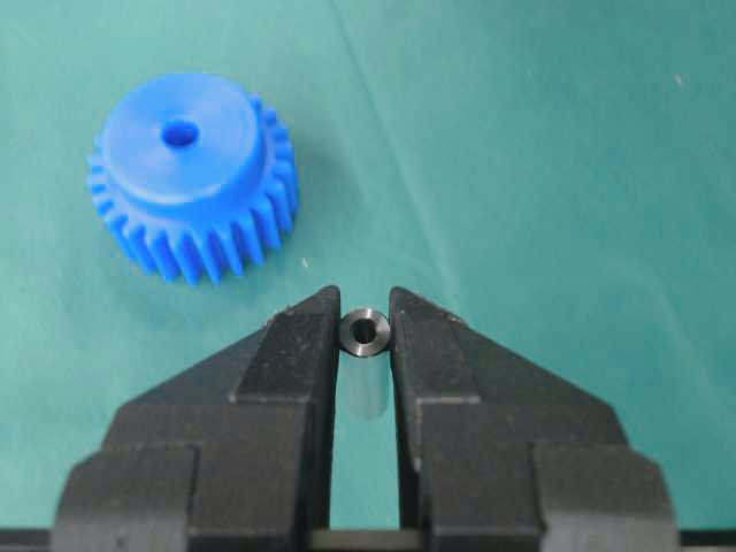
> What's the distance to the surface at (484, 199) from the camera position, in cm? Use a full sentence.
The surface at (484, 199) has a depth from the camera of 31.5 centimeters.
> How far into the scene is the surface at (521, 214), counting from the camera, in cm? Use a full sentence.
The surface at (521, 214) sits 31.2 centimeters from the camera.
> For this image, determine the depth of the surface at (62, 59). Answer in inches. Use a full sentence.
The surface at (62, 59) is at a depth of 13.9 inches.
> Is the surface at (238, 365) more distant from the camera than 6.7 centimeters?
Yes
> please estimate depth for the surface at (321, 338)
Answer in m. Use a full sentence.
The camera is separated from the surface at (321, 338) by 0.120 meters.
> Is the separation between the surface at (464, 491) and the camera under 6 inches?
Yes
